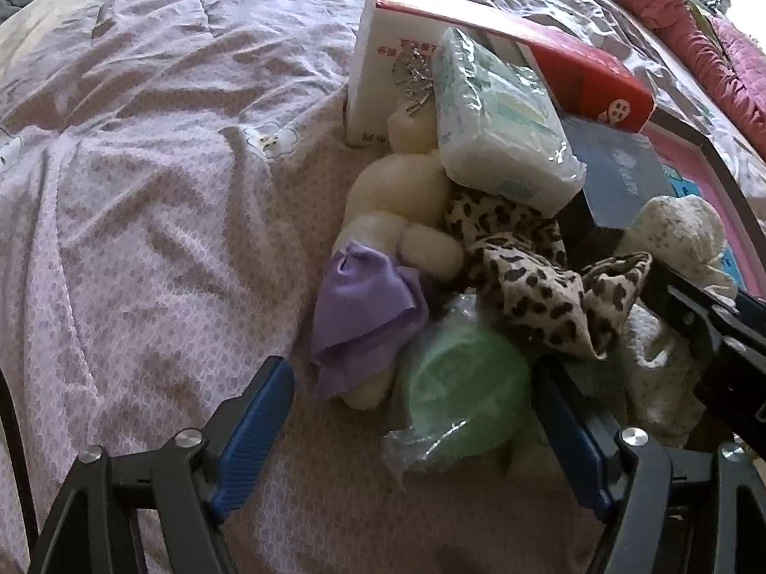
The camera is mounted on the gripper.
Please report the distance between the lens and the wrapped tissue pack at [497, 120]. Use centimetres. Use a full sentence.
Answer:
The wrapped tissue pack at [497, 120] appears at a camera distance of 11 centimetres.
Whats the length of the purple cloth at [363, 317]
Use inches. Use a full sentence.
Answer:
The estimated length of the purple cloth at [363, 317] is 2 inches.
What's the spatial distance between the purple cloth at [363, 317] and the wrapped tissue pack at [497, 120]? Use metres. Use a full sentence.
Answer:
The purple cloth at [363, 317] and the wrapped tissue pack at [497, 120] sit about 0.07 metres from each other.
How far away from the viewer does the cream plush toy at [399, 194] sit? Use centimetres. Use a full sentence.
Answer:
The cream plush toy at [399, 194] is at a depth of 13 centimetres.
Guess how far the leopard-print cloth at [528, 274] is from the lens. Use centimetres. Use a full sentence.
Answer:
From where the picture was taken, the leopard-print cloth at [528, 274] is about 9 centimetres away.
